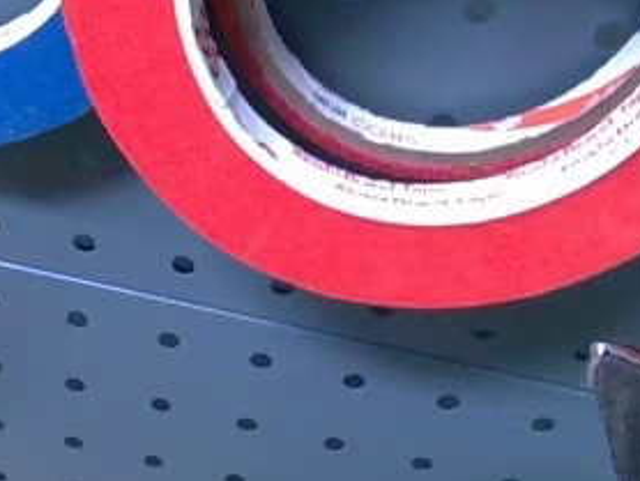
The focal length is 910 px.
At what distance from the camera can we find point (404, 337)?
235 millimetres

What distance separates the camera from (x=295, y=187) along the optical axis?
15.8 cm

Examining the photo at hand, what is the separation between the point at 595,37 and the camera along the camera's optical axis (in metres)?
0.180

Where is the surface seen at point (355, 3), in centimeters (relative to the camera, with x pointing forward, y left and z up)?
(17.9, -0.6, 4.4)

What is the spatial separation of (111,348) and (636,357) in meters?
0.172

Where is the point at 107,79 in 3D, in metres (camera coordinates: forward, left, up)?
(0.149, 0.035, 0.026)

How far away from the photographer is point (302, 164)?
0.160 meters

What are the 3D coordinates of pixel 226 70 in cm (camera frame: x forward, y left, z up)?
(15.7, 1.6, 2.9)

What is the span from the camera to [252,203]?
6.30 inches

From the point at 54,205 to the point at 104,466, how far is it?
9.4 centimetres

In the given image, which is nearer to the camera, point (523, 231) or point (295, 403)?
point (523, 231)

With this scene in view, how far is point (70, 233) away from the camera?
0.223 meters

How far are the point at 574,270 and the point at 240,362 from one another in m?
0.105

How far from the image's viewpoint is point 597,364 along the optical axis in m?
0.107

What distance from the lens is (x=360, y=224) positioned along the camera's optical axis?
0.530ft

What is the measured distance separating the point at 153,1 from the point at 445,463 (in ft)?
0.538

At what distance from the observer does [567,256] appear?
164 millimetres

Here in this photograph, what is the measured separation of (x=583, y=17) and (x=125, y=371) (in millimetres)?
147

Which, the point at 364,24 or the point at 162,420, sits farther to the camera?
the point at 162,420

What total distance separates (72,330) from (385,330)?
3.32 inches
